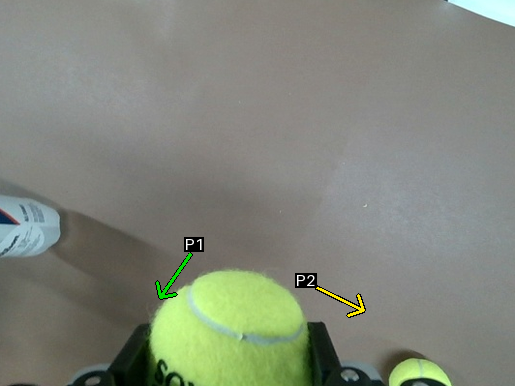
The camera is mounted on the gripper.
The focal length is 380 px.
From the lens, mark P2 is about 472 millimetres away.
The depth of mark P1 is 513 millimetres.
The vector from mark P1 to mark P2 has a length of 272 millimetres.
